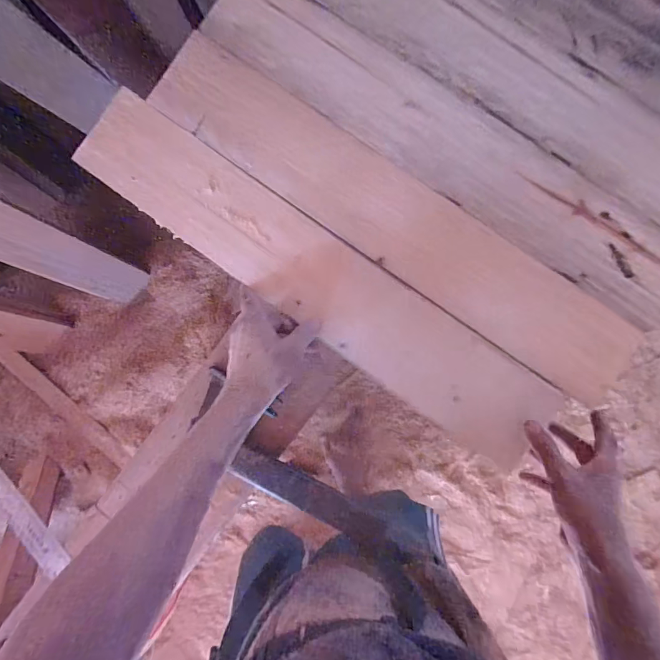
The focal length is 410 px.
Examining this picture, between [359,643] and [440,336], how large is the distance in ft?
1.02

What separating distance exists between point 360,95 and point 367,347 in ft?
0.98

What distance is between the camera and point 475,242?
48.2 centimetres

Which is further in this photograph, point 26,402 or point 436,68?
point 26,402

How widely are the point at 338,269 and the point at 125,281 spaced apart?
878mm

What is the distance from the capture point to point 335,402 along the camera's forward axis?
1211mm

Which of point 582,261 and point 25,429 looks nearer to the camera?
point 582,261

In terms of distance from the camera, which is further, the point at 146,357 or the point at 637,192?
the point at 146,357

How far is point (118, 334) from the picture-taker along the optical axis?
1.13 meters

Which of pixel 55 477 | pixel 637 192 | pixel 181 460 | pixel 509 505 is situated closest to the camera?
pixel 181 460

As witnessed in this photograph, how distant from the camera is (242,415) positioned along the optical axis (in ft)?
1.24

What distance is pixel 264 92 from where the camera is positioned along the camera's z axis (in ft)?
1.59

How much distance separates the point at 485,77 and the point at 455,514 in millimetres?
1131

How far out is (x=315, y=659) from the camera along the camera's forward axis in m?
0.32

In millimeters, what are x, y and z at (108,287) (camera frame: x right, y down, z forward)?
(-607, -115, 1118)

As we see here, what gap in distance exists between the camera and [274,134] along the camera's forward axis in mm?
487

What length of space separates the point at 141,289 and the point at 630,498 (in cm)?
153.5

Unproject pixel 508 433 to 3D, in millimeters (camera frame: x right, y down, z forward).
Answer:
(211, 122, 483)

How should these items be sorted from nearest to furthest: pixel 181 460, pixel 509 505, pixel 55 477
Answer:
pixel 181 460, pixel 55 477, pixel 509 505

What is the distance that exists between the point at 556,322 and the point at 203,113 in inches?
19.06

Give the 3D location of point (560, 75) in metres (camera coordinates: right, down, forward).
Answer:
(0.262, -0.290, 0.465)

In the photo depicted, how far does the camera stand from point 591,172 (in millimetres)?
472

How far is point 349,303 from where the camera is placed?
48.7cm
